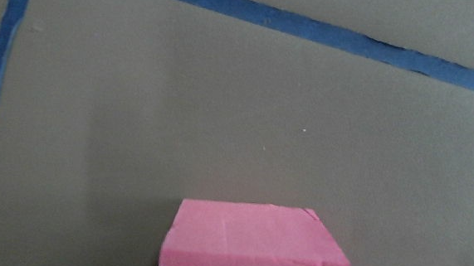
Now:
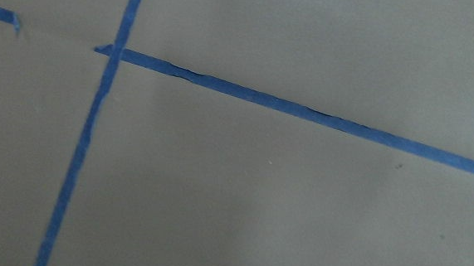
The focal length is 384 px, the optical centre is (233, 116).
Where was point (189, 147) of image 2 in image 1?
[167, 107]
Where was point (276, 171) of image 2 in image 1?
[314, 143]
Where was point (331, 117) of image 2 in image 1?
[405, 51]
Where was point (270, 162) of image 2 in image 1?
[303, 128]
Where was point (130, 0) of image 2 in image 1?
out of view
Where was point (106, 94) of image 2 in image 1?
[20, 19]
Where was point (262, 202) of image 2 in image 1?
[291, 195]
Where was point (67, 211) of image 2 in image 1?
out of view
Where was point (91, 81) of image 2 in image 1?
out of view
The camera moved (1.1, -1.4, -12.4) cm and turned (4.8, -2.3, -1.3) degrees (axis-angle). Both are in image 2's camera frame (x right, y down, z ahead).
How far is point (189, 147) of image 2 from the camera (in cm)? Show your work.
Same point in image 1: (167, 107)
Lens distortion: small
Without the rotation = (167, 107) rotated by (-4.8, 2.3, 1.3) degrees = (183, 138)
Parallax in y = 138 - 147 = -9 px, too small to triangulate
Depth ≈ 30.8 cm
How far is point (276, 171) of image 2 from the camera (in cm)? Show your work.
Same point in image 1: (314, 143)
Lens distortion: small
Without the rotation = (314, 143) rotated by (-4.8, 2.3, 1.3) degrees = (330, 178)
Parallax in x = 330 - 276 = 54 px
Pixels from centre = 330 - 233 = 97 px
Depth = (focal length · move right - pixels from centre · move ahead) / parallax = (384 · 1.1 - 97 · (-12.4)) / 54 = (422.4 - (-1202.8)) / 54 = 1625.2 / 54 = 30.1 cm
